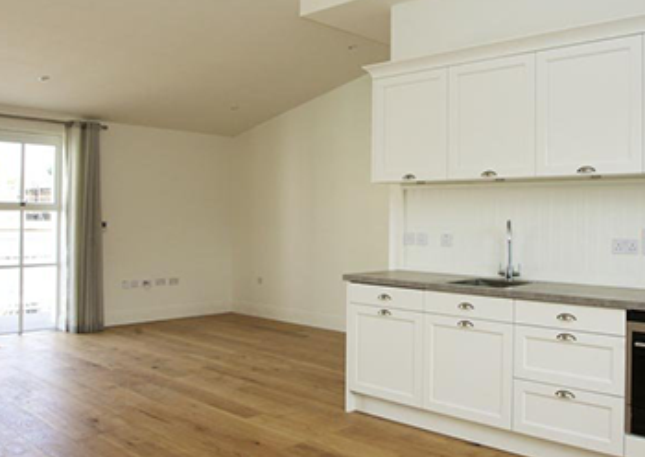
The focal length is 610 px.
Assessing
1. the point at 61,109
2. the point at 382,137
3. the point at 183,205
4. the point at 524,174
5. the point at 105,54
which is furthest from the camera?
the point at 183,205

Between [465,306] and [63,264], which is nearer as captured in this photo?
[465,306]

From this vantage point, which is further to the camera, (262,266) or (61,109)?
(262,266)

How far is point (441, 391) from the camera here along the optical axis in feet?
12.1

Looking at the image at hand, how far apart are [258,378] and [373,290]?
1609mm

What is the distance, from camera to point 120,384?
4.93 metres

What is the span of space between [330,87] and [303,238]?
1892 millimetres

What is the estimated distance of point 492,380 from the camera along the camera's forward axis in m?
3.47

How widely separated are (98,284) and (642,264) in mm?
5778

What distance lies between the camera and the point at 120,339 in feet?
22.1

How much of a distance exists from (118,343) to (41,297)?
1417 mm

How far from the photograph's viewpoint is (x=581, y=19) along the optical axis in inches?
140

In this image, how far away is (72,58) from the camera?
5.50 metres

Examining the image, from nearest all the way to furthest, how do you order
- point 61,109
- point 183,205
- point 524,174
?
point 524,174
point 61,109
point 183,205

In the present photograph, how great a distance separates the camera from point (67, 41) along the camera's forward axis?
16.9 feet

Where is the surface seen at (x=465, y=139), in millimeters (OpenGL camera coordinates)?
(897, 563, -3801)

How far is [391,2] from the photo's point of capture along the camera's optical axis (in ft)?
14.4

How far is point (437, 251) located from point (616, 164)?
1.42 m

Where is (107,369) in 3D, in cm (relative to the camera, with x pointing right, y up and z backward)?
(-185, -121, -541)

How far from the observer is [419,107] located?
13.2 ft

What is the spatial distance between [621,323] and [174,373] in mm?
3637

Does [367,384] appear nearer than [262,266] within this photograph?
Yes

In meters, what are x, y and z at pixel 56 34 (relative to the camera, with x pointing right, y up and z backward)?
(-2.18, 1.60, -4.99)
